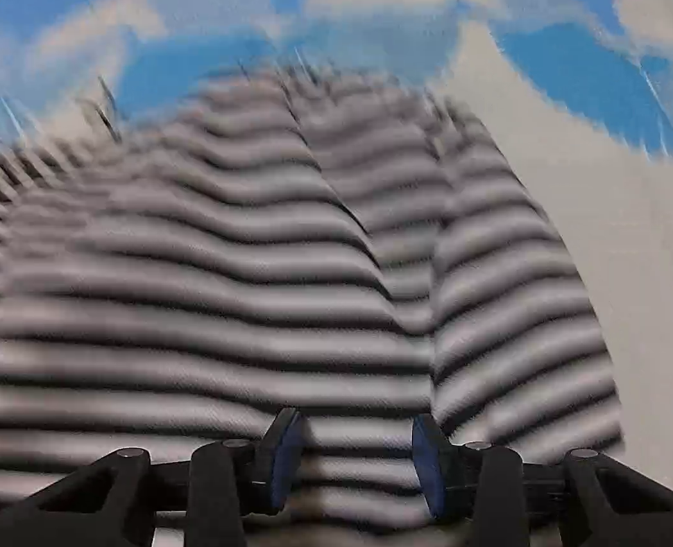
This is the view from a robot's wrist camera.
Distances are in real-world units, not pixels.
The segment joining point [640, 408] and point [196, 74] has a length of 13 inches.
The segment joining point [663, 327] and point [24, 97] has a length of 19 inches.
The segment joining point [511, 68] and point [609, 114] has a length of 3 inches.
